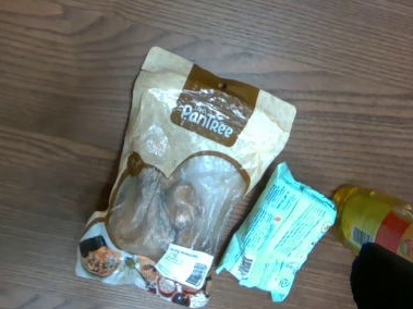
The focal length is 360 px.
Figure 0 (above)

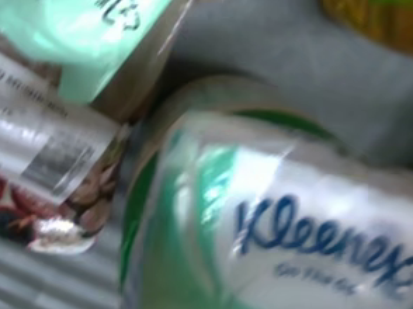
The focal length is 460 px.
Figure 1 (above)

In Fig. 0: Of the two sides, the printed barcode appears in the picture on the right.
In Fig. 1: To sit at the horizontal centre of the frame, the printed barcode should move right.
